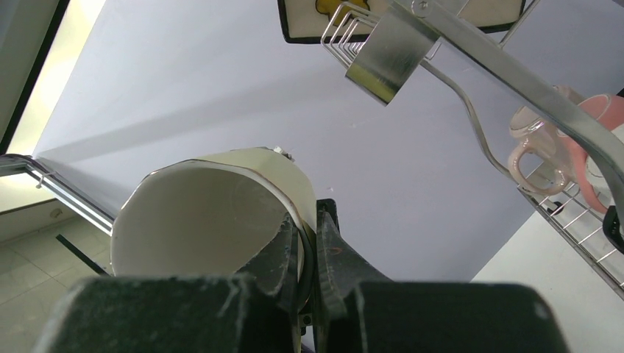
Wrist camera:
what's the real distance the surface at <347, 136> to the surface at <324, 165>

7.5 centimetres.

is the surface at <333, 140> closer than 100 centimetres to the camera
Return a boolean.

True

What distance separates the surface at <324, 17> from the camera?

27.8 centimetres.

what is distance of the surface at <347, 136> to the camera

63.2 centimetres.

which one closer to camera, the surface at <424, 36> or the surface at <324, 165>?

The surface at <424, 36>.

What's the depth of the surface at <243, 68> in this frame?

63.6 centimetres.

